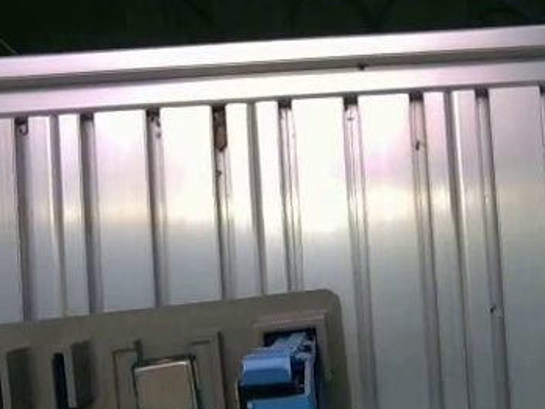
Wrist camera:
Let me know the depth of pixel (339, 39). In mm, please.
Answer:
384 mm
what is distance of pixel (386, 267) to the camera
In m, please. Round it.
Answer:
0.37 m
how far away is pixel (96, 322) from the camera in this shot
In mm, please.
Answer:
369 mm
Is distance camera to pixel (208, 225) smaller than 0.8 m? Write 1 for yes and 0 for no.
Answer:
1
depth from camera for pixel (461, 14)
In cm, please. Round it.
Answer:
123 cm
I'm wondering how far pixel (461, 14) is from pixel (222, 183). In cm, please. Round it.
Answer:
101 cm
